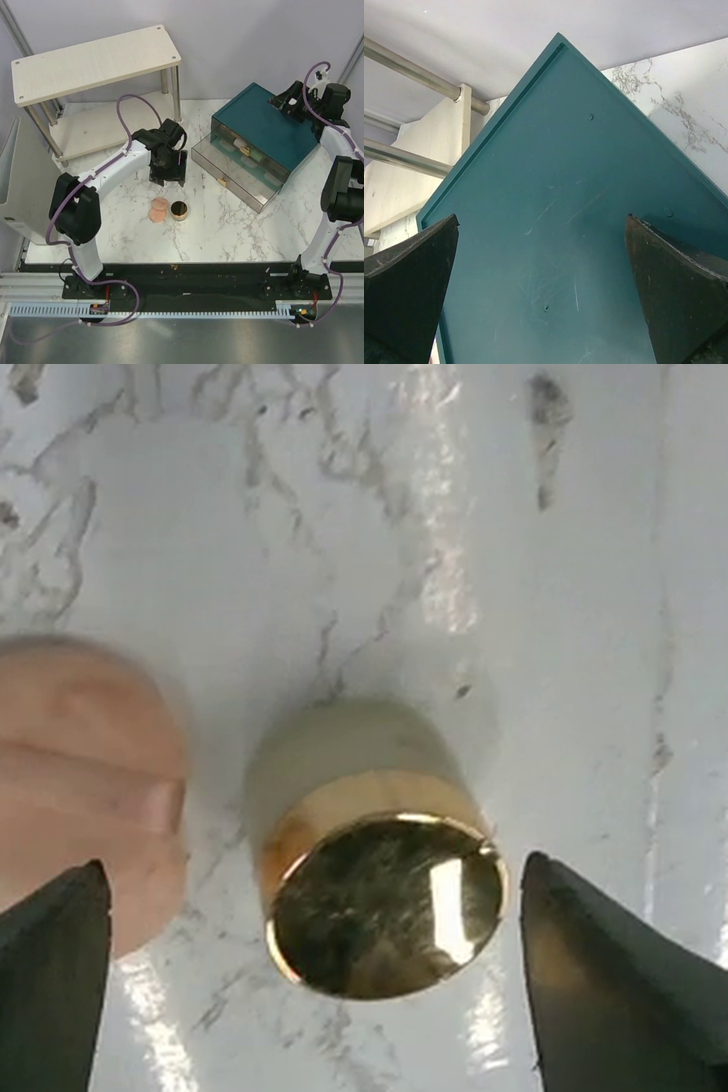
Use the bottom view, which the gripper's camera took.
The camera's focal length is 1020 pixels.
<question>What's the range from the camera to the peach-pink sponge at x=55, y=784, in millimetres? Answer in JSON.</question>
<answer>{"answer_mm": 221}</answer>
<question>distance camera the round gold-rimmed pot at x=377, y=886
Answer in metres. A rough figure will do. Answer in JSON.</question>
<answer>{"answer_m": 0.22}</answer>
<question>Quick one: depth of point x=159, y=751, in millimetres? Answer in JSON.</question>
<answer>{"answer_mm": 228}</answer>
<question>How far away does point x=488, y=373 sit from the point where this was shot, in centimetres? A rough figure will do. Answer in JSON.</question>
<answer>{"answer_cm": 21}</answer>
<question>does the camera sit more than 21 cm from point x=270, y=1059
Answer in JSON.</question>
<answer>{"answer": true}</answer>
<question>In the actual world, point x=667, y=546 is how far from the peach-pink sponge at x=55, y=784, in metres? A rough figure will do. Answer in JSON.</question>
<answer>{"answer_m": 0.15}</answer>
